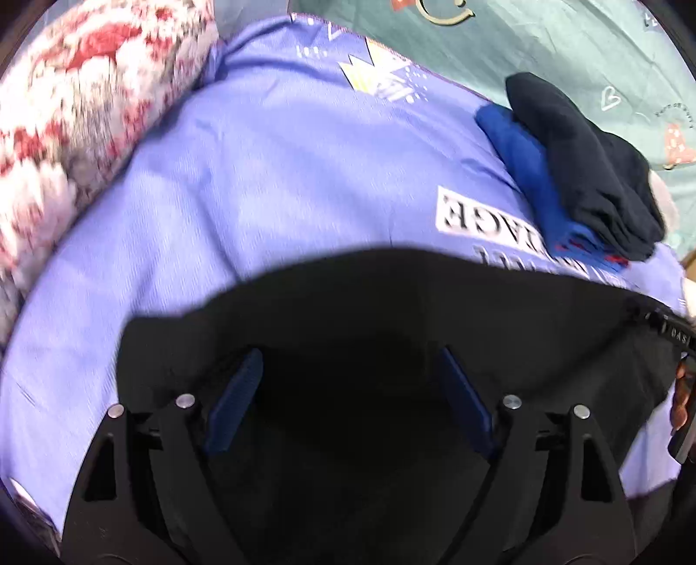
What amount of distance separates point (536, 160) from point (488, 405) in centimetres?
22.3

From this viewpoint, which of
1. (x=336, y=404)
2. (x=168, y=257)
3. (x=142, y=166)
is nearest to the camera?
(x=336, y=404)

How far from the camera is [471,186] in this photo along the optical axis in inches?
7.50

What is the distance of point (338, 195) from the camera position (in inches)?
6.45

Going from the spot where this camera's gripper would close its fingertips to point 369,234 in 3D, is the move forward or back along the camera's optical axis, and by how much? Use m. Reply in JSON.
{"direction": "forward", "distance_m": 0.025}

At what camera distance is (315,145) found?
0.594ft

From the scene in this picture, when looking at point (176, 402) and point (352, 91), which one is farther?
point (352, 91)

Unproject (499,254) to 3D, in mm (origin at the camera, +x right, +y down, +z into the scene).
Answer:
(104, -16, 163)

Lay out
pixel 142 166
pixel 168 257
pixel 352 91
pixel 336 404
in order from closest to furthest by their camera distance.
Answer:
1. pixel 336 404
2. pixel 168 257
3. pixel 142 166
4. pixel 352 91

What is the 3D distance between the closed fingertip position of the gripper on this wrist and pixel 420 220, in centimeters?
9.3

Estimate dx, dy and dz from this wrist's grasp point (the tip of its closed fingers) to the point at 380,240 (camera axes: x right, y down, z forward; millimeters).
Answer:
(20, -56, 24)

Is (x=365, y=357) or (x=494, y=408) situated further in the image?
(x=365, y=357)

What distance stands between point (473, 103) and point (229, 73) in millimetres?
314

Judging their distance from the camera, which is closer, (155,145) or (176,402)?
(176,402)

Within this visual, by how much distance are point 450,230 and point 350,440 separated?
0.14m

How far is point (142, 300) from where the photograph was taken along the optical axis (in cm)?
11.6

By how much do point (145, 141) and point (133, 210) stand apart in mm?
121

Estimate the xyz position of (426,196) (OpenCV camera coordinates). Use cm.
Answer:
(5.4, -5.6, 17.5)

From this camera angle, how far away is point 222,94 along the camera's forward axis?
209mm

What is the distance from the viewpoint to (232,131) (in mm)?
180

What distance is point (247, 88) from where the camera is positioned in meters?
0.21

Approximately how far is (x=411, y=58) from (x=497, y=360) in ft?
1.27

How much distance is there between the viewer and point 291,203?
157 millimetres

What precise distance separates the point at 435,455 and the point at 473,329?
6.5 cm

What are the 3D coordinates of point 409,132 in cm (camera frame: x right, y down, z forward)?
(5.4, -12.8, 20.8)

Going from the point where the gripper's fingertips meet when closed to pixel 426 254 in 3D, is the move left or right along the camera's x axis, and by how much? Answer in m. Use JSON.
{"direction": "right", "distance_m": 0.041}

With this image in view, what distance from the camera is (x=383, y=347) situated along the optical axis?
0.12 m
